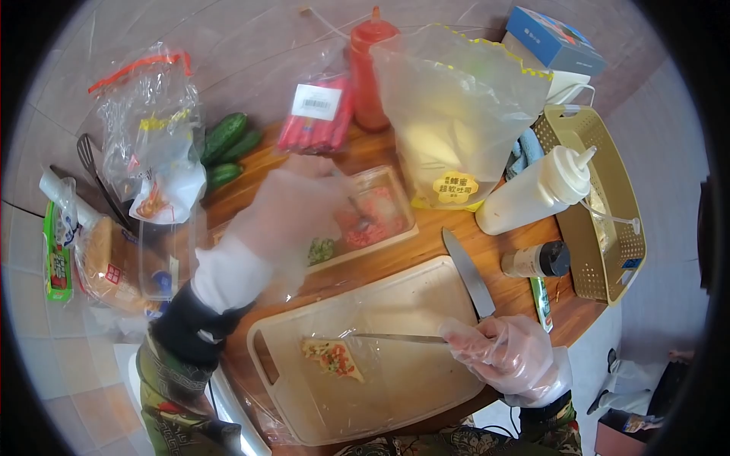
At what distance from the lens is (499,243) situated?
315 mm

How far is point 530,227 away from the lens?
31.7 cm

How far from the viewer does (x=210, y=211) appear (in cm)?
33.2

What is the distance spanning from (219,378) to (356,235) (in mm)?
315

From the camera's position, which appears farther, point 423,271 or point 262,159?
point 262,159

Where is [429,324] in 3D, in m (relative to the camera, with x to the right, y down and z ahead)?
(0.097, 0.123, 0.294)

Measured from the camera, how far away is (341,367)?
271 mm

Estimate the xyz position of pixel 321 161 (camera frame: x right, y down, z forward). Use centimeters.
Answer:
(-3.7, -7.2, 22.3)

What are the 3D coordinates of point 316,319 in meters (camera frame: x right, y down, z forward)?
(-0.058, 0.115, 0.303)

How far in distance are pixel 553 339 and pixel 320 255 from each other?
0.428 m

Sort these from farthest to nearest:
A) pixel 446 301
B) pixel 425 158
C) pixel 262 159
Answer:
1. pixel 262 159
2. pixel 446 301
3. pixel 425 158

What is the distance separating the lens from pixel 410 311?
30.1 cm

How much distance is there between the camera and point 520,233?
31.5 centimetres

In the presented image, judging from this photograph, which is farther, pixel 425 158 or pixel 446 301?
pixel 446 301

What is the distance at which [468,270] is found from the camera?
30.7 cm

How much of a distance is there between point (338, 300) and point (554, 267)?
277mm

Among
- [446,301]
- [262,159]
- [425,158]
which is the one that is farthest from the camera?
[262,159]

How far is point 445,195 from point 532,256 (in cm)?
13.7

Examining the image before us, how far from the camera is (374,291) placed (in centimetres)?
30.6

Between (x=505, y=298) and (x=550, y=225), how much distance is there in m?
0.162

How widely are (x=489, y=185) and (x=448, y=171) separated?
0.200 feet

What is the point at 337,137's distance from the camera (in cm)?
31.9

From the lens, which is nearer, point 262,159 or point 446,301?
point 446,301
